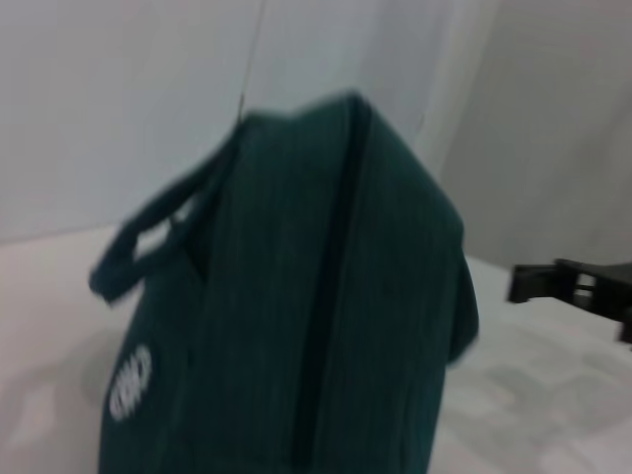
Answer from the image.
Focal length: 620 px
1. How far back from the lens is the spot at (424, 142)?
about 1.35 m
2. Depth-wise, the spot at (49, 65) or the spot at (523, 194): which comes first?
the spot at (49, 65)
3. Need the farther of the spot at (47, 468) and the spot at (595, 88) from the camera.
the spot at (595, 88)
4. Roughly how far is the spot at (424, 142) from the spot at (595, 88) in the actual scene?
about 0.40 m
